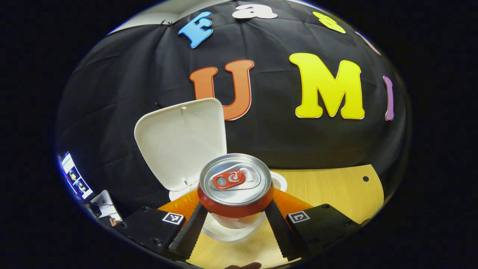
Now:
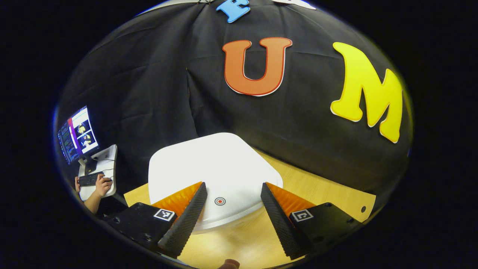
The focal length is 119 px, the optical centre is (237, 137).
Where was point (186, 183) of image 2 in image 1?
hidden
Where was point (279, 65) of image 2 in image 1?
[245, 88]
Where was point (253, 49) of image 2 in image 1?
[220, 75]
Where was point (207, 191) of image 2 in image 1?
hidden
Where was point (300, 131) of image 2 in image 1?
[277, 140]
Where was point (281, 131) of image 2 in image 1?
[261, 144]
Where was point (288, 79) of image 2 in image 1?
[255, 98]
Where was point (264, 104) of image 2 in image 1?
[239, 126]
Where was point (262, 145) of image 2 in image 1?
hidden
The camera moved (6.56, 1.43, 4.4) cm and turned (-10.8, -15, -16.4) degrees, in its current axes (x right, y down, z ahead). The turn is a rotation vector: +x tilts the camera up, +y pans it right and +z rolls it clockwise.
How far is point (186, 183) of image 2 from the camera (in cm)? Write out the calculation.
In image 1: hidden, so can't triangulate
Estimated depth ~ 14.9 cm
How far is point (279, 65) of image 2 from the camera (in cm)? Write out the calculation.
In image 1: (245, 88)
Lens distortion: too large to triangulate
Estimated depth ~ 30.6 cm
